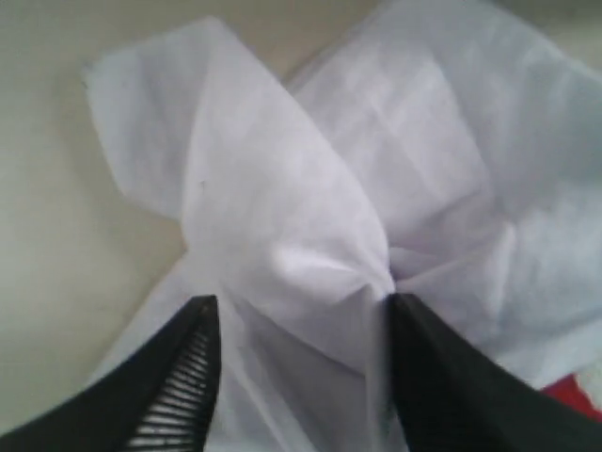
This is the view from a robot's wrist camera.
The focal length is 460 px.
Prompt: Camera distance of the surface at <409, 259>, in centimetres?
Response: 15.3 cm

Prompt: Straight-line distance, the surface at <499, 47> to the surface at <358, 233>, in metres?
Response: 0.073 m

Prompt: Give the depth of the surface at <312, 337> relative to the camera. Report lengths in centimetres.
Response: 15.1 cm

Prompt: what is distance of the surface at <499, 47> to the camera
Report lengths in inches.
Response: 5.7 in

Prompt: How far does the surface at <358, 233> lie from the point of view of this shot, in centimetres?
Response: 15.1 cm

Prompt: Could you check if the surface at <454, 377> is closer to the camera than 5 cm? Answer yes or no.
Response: No

